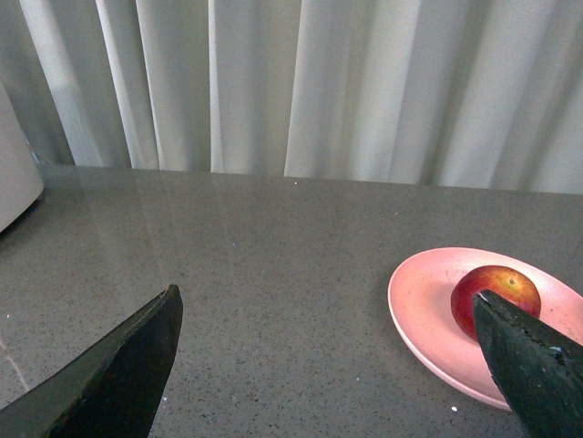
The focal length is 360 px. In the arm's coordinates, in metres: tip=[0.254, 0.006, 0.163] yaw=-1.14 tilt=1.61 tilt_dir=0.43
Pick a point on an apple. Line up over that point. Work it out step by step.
Apple: at (496, 282)
Going straight down, the gripper lands: below the picture
Offset right in the picture ≈ 0.199 m
Offset up in the picture ≈ 0.209 m
Picture right, in the arm's axes = (cos(yaw), sin(yaw)) = (cos(-1.14), sin(-1.14)) = (0.418, -0.909)
Picture up, in the arm's axes = (-sin(yaw), cos(yaw)) = (0.909, 0.418)
Move = offset right · picture right + offset up · picture up = 0.199 · (0.418, -0.909) + 0.209 · (0.909, 0.418) = (0.273, -0.094) m
Target = tip + move = (0.254, 0.006) + (0.273, -0.094) = (0.527, -0.088) m
Distance to move = √(0.273² + (-0.094)²) = 0.289 m
Lined up to begin with (within 0.02 m)? 0.289 ≥ 0.02, so no
